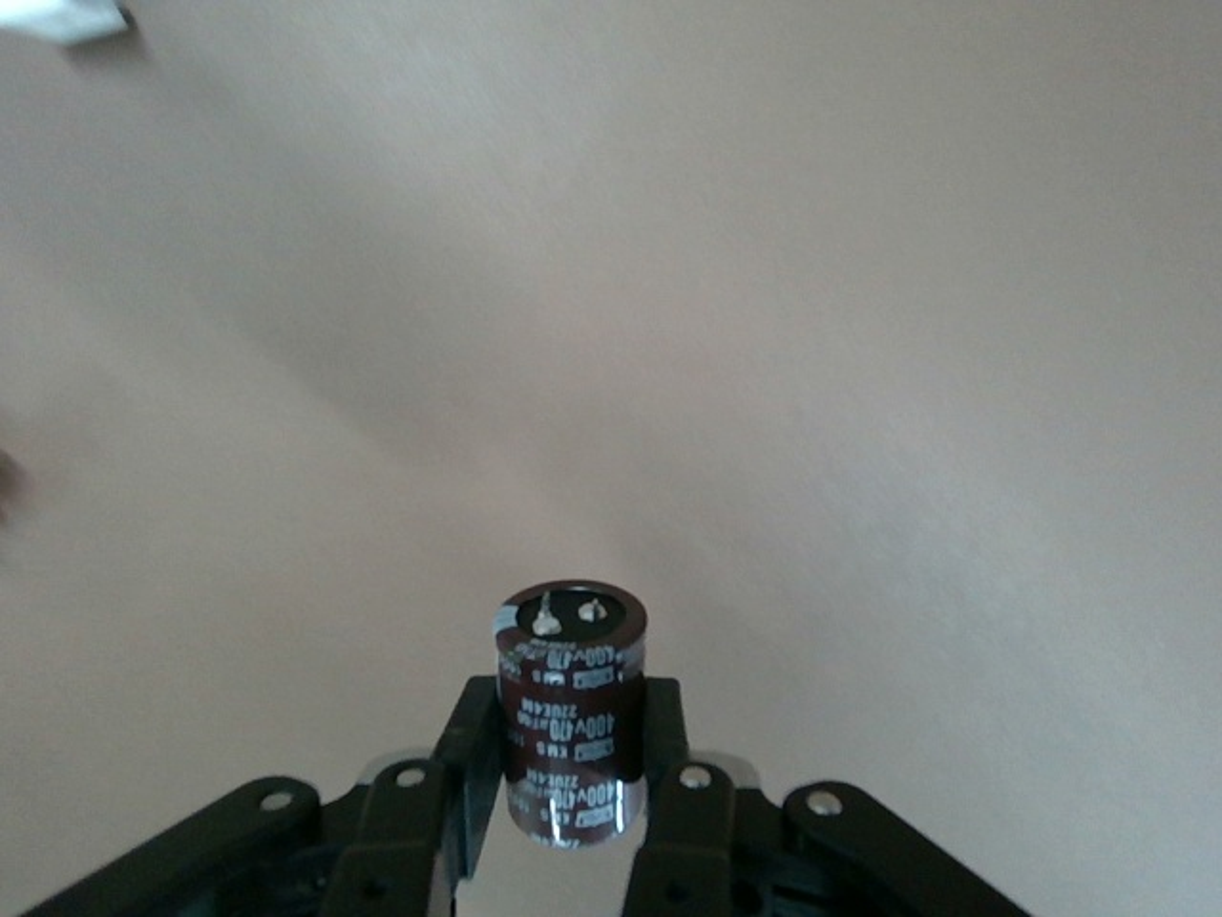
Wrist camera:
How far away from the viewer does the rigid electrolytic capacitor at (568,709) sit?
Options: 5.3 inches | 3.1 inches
5.3 inches
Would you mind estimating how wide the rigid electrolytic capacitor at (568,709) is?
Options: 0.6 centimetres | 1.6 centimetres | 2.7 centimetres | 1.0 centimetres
2.7 centimetres
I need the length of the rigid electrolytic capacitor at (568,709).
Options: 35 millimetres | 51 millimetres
51 millimetres
